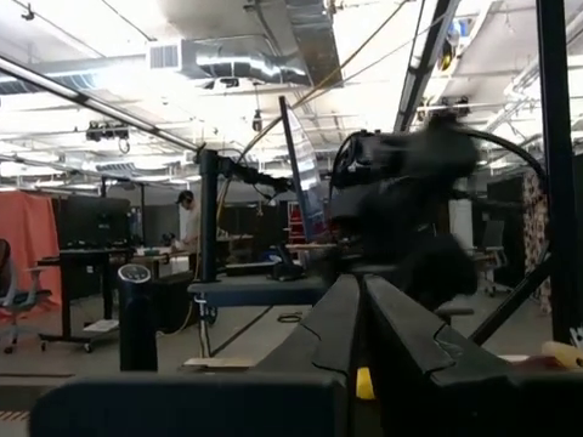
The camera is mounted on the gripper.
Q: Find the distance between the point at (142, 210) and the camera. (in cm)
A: 559.2 centimeters
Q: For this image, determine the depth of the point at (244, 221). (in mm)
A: 5316 millimeters
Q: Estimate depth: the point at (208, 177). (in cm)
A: 118.8 centimeters
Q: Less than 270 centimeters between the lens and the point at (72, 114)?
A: Nope
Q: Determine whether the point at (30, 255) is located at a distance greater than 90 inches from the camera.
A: Yep
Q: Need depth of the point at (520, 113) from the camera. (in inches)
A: 187.6 inches
